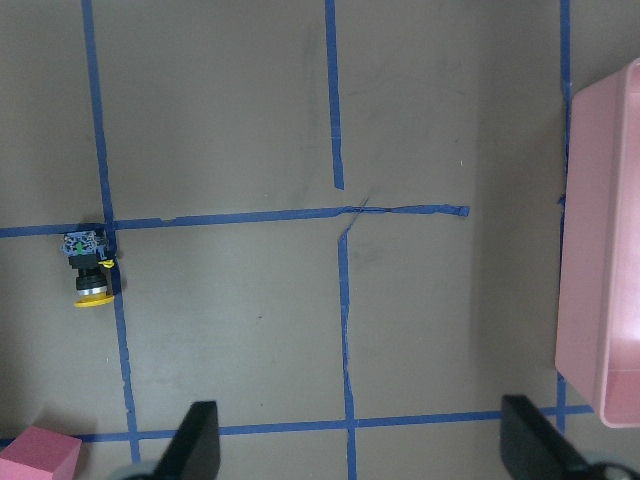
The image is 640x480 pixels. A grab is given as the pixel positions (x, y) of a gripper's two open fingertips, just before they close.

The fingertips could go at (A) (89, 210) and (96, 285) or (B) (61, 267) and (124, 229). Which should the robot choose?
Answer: B

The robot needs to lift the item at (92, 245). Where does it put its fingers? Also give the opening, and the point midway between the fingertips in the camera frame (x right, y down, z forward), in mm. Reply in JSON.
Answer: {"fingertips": [[66, 270], [131, 259]], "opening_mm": 70, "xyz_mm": [-232, 25, 485]}

